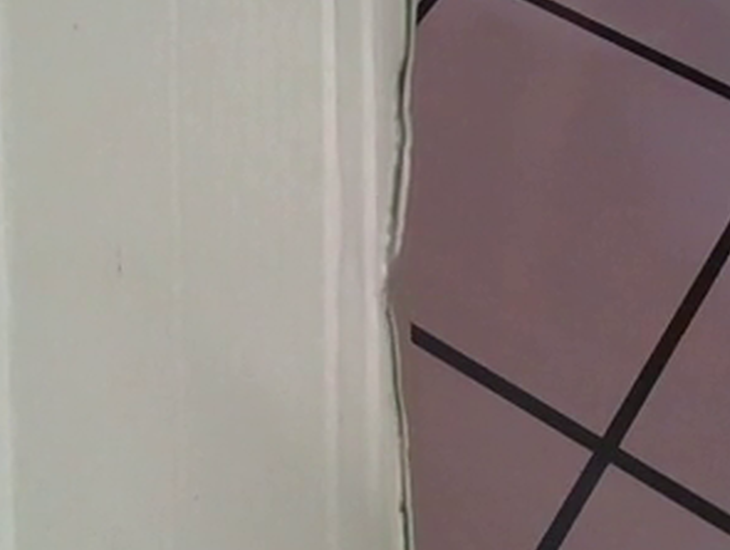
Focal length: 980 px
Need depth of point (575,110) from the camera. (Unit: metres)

Approx. 0.250 m.

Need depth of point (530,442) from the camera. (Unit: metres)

Approx. 0.214 m.

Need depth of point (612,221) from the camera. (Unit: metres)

Approx. 0.236 m.

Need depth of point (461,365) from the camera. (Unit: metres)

Approx. 0.223 m.

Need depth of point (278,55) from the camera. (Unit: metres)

Approx. 0.116 m.

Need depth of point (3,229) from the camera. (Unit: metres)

Approx. 0.173 m.

